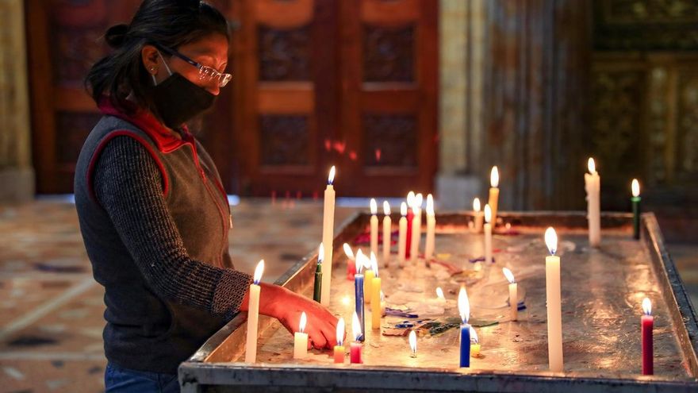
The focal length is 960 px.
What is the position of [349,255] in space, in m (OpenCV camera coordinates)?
(0.00, 0.14, 2.21)

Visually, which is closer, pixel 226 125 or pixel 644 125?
pixel 644 125

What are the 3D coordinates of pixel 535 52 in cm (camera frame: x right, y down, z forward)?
(104, -80, 532)

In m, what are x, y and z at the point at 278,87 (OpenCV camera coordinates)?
(-0.59, -0.92, 8.08)

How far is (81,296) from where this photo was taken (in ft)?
16.6

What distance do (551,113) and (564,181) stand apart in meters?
0.39

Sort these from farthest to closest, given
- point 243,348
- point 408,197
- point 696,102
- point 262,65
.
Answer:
point 262,65 > point 696,102 > point 408,197 > point 243,348

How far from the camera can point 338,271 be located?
2.37 meters

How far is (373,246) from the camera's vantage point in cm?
247

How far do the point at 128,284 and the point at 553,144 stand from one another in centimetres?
379

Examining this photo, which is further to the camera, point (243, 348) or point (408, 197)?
point (408, 197)

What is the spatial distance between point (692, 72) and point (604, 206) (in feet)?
3.58

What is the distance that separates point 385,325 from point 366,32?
629cm

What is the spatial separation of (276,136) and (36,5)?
2.36 meters

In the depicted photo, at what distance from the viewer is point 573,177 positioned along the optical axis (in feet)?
17.9

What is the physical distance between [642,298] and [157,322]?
1.01 m

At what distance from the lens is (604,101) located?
6754mm

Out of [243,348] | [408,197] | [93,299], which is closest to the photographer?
[243,348]

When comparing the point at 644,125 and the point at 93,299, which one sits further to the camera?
the point at 644,125

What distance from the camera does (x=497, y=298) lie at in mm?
2049

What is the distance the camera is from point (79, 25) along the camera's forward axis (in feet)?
27.1

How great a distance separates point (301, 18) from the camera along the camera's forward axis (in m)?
7.97

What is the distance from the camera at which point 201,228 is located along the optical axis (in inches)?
82.0
